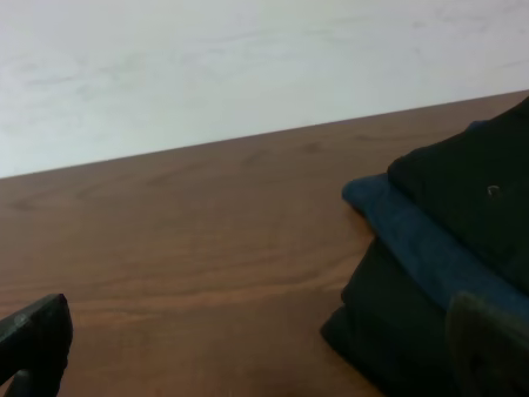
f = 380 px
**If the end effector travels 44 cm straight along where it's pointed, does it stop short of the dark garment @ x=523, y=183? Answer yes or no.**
No

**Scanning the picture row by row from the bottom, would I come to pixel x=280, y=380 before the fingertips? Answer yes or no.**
Yes

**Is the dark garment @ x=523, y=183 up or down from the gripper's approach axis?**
Down

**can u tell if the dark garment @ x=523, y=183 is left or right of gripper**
Right

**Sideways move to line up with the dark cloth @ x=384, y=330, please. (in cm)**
8.9 cm to the right

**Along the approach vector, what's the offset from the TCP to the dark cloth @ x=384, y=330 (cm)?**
12.6 cm

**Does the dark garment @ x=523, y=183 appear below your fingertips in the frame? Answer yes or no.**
No

